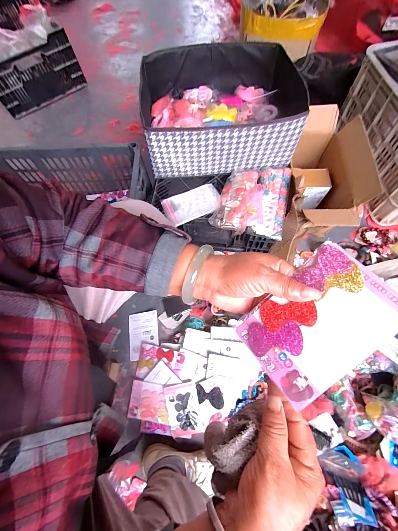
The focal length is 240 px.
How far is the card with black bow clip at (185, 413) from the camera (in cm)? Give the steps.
Endpoints: (178, 383), (187, 439)
Actual size ≈ 15.0 cm
Size in the image = √((187 - 178)² + (439 - 383)²) = 57 px
Depth = focal length · actual size / size in the image = 240 · 15.0 / 57 = 63.2 cm
